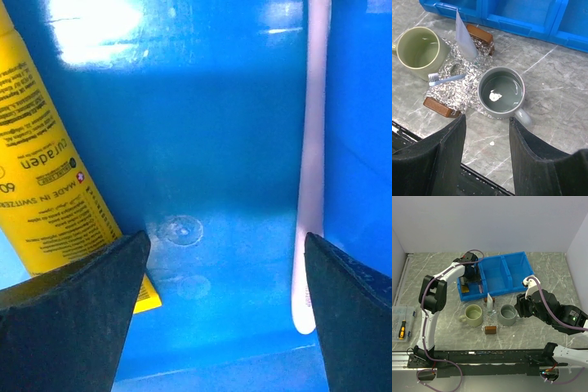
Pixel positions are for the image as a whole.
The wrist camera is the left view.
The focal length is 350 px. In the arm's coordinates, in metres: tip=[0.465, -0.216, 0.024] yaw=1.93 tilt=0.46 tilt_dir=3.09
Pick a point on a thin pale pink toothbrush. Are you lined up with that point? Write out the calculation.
Thin pale pink toothbrush: pixel (311, 163)
Spot straight below the gripper: (218, 231)
Error right in the picture ~ 0.037 m
Error up in the picture ~ 0.031 m
Picture right, in the arm's axes = (cos(yaw), sin(yaw)) = (cos(1.93), sin(1.93)) = (-0.352, 0.936)
Picture up, in the arm's axes = (-sin(yaw), cos(yaw)) = (-0.936, -0.352)
Move = error right * picture right + error up * picture up = 0.037 * (-0.352, 0.936) + 0.031 * (-0.936, -0.352) = (-0.042, 0.024) m
Goal = tip + move = (0.465, -0.216) + (-0.042, 0.024) = (0.423, -0.192) m
Length of the move = sqrt((-0.042)**2 + 0.024**2) = 0.048 m
Lined up (within 0.02 m)? 0.048 >= 0.02, so no
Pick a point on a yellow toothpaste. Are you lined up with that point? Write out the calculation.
Yellow toothpaste: pixel (13, 138)
Spot straight below the gripper: (218, 231)
Error right in the picture ~ -0.064 m
Error up in the picture ~ 0.051 m
Picture right, in the arm's axes = (cos(yaw), sin(yaw)) = (cos(1.93), sin(1.93)) = (-0.352, 0.936)
Picture up, in the arm's axes = (-sin(yaw), cos(yaw)) = (-0.936, -0.352)
Move = error right * picture right + error up * picture up = -0.064 * (-0.352, 0.936) + 0.051 * (-0.936, -0.352) = (-0.025, -0.078) m
Goal = tip + move = (0.465, -0.216) + (-0.025, -0.078) = (0.440, -0.294) m
Length of the move = sqrt((-0.025)**2 + (-0.078)**2) = 0.082 m
Lined up (within 0.02 m)? 0.082 >= 0.02, so no
